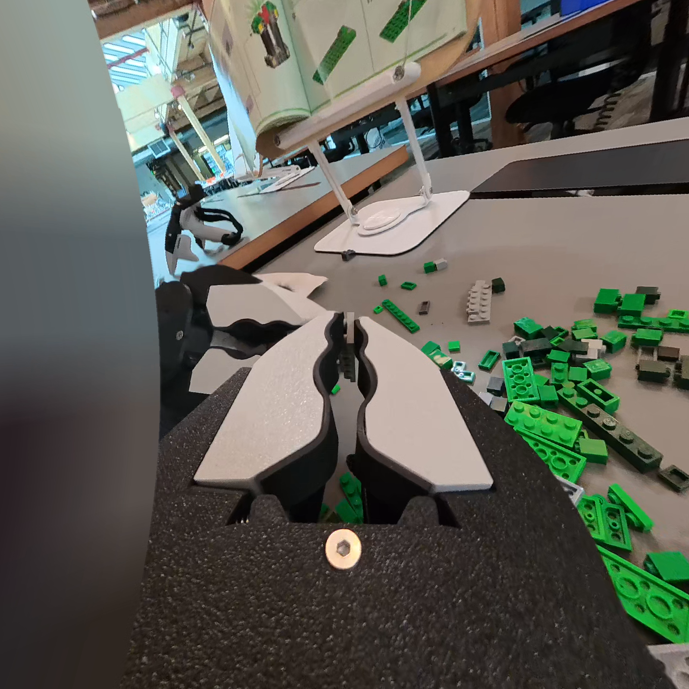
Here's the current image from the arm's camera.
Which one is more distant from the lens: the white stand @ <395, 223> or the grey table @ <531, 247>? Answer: The white stand.
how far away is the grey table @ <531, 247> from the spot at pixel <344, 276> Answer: 21.3 centimetres.
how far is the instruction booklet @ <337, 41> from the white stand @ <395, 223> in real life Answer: 21.2 centimetres.
